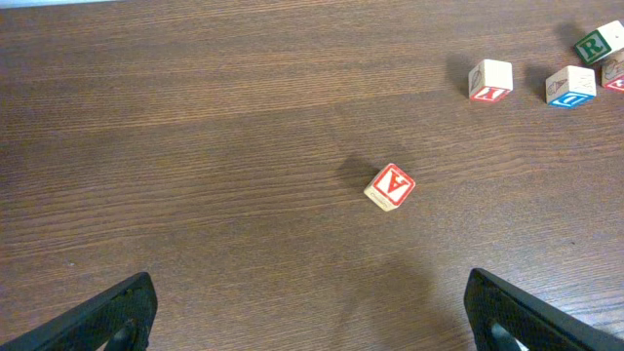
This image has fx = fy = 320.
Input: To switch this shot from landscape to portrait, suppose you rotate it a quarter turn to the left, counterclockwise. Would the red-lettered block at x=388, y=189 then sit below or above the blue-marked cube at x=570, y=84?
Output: below
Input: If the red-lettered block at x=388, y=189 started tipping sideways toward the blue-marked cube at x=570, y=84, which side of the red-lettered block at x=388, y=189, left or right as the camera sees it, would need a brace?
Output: right
